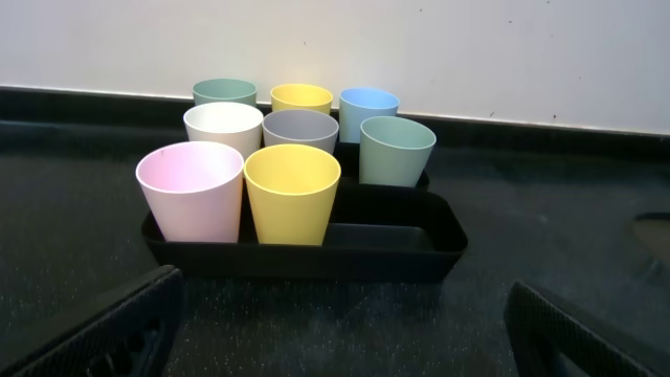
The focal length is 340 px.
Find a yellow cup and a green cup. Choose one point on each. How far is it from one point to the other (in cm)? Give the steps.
Yellow cup: pixel (291, 171), depth: about 29.4 cm
Green cup: pixel (389, 147), depth: about 31.4 cm
Offset across the image: about 9.2 cm
Depth offset = 31.4 - 29.4 = 2.0 cm
Total distance = sqrt(offset across the image^2 + depth offset^2) = sqrt(9.2^2 + 2.0^2) = 9.4 cm
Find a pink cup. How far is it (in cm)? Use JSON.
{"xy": [190, 173], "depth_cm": 28.1}
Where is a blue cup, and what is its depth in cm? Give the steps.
Location: (363, 109)
Opposite edges: (339, 115), (394, 115)
Span in the image = 394 - 339 = 55 px
Physical span: about 6.6 cm
Depth = focal length * physical span / span in the image = 340 * 6.6 / 55 = 40.8 cm
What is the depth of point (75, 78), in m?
0.452
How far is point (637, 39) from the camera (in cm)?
46.2
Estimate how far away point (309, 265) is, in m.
0.271
